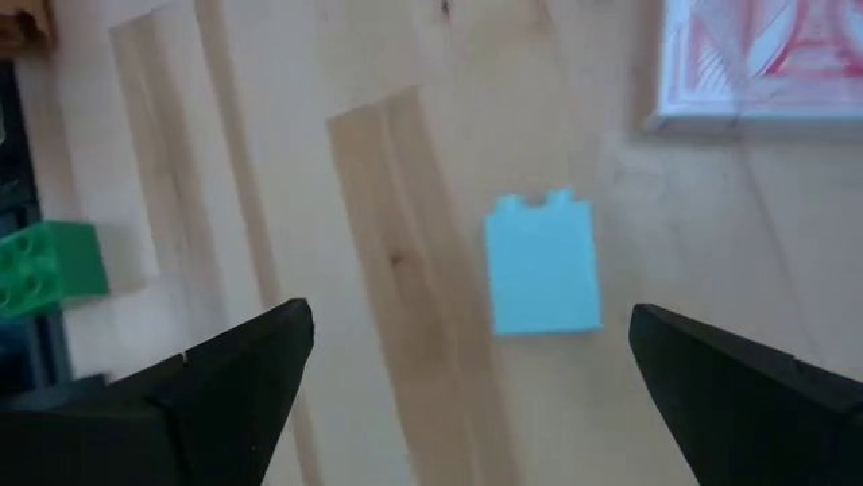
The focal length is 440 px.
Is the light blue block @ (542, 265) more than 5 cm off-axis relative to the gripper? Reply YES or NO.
NO.
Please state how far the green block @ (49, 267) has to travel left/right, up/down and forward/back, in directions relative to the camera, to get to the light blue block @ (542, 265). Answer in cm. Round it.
right 19, then up 0, then back 4
